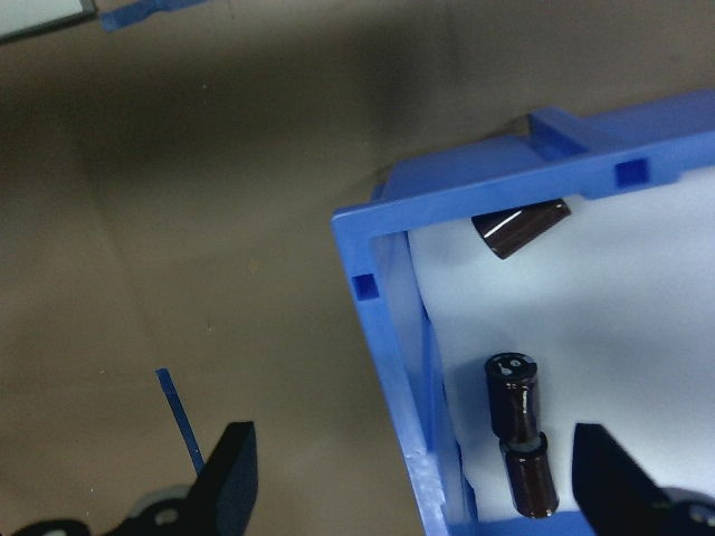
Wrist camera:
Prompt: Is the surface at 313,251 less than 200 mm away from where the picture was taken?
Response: No

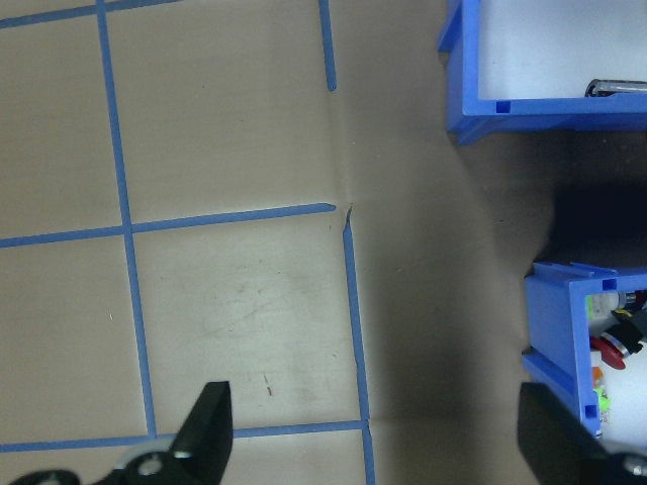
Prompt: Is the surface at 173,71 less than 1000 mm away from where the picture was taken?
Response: Yes

